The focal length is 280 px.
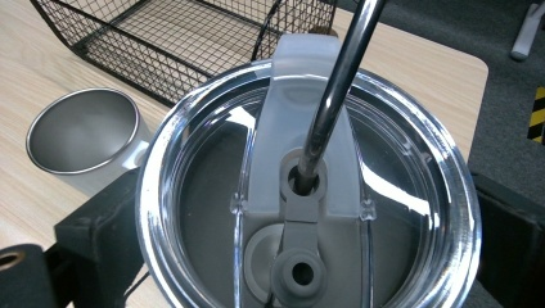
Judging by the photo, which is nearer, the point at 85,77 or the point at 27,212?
the point at 27,212

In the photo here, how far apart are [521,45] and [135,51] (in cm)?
163.9

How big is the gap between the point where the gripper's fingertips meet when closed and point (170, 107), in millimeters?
295

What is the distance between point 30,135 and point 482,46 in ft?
5.646

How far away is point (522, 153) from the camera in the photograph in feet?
3.402

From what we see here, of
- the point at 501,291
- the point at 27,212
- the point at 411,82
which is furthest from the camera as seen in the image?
the point at 411,82

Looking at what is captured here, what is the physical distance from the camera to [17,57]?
16.01 inches

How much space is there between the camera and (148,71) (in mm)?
392

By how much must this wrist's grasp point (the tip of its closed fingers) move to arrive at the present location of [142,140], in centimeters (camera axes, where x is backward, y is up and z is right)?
(-12.0, 1.8, -11.7)

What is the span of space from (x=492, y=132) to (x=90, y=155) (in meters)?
1.321

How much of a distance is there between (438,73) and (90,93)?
0.442 metres

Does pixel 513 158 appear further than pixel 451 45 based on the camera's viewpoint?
No

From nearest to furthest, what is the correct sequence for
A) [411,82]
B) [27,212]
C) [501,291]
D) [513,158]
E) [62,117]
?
1. [501,291]
2. [62,117]
3. [27,212]
4. [411,82]
5. [513,158]

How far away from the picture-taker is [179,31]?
1.432ft

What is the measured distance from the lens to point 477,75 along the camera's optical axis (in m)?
0.409

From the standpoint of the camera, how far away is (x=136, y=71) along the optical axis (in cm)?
39.3

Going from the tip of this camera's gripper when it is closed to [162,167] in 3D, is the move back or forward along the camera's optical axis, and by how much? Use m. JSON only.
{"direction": "back", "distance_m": 0.039}

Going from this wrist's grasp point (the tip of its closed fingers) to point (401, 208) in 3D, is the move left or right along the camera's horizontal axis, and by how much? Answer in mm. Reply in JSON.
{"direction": "right", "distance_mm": 29}

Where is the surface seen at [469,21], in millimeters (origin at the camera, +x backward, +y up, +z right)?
(-1444, 692, 1030)

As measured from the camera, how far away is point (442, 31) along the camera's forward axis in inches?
55.03

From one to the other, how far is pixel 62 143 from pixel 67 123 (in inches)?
0.71

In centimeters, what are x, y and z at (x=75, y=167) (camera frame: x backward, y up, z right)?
(-26.3, -1.3, -18.7)

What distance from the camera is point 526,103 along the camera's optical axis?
1.161 m

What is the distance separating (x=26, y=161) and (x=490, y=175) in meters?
1.259

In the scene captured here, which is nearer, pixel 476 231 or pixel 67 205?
pixel 476 231

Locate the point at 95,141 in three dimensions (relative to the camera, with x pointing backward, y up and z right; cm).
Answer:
(-27.9, 1.2, -17.7)

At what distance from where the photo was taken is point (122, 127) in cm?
28.1
